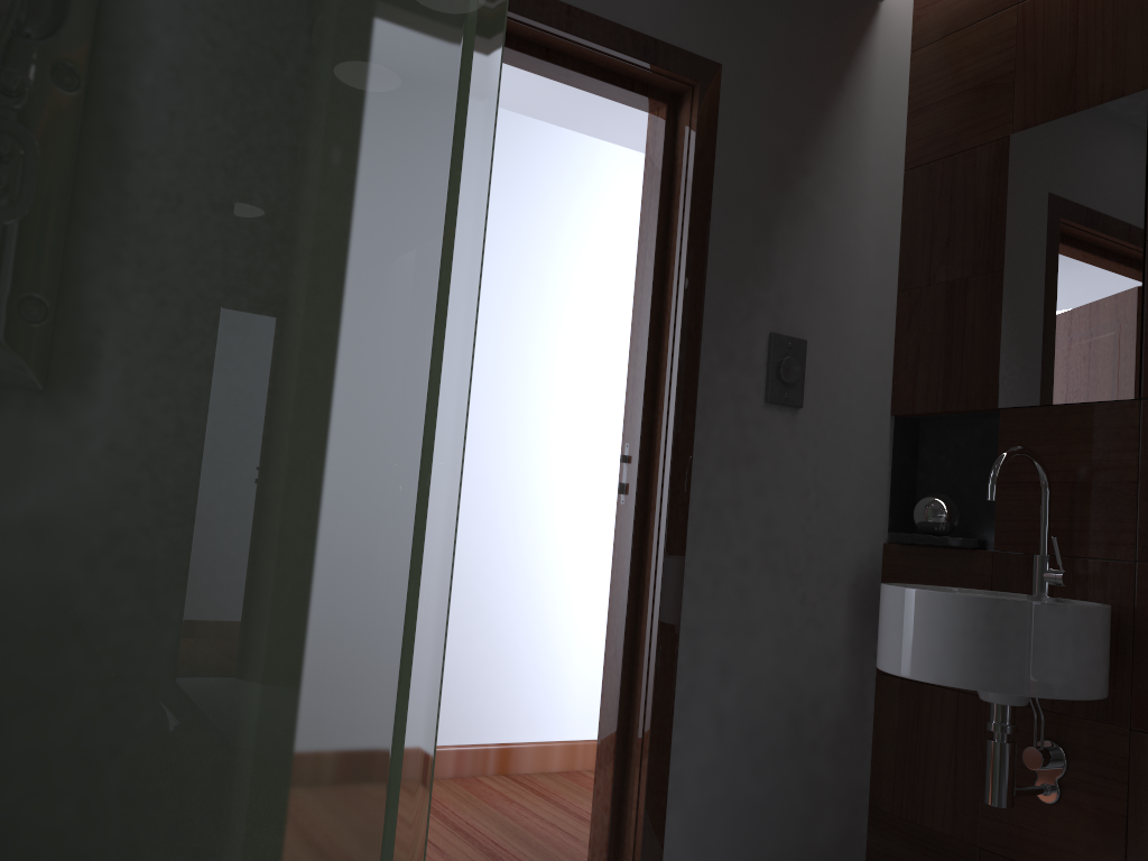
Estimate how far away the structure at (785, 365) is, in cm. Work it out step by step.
Edge pixels: (788, 336), (783, 406)
True span ≈ 16.3 cm
Span in the image = √((788 − 783)² + (406 − 336)²) = 70 px
Focal length ≈ 990 px
Depth = focal length × true span ÷ span in the image = 990 × 16.3 ÷ 70 = 230.5 cm
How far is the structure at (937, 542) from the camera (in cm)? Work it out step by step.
Edge pixels: (887, 537), (987, 544)
True span ≈ 23.4 cm
Span in the image = √((987 − 887)² + (544 − 537)²) = 100 px
Depth = focal length × true span ÷ span in the image = 990 × 23.4 ÷ 100 = 231.7 cm
